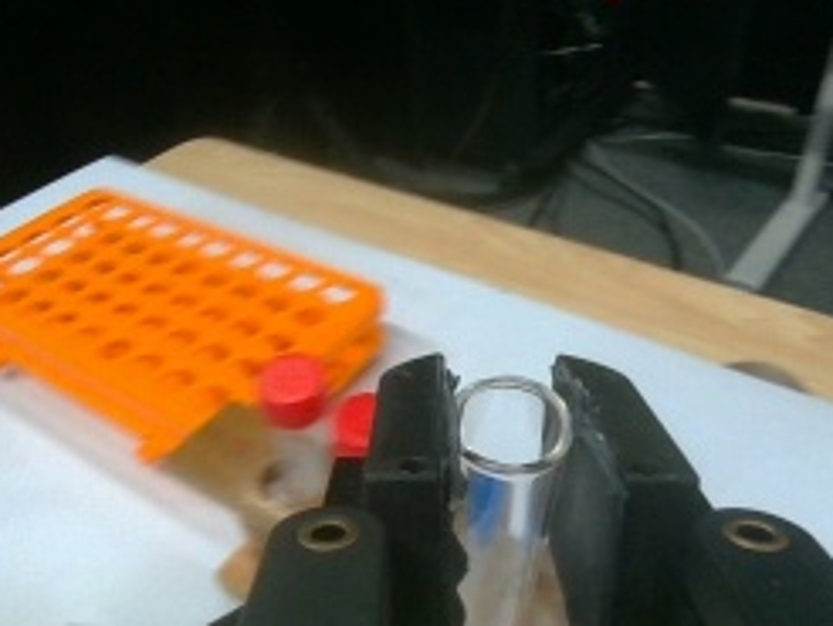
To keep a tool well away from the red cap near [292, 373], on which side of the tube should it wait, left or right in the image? Right.
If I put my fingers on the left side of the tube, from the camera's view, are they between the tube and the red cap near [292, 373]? Yes.
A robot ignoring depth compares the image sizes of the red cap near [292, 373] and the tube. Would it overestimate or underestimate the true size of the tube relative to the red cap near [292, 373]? Overestimate.
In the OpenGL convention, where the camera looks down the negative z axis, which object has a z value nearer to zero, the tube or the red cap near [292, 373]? The tube.
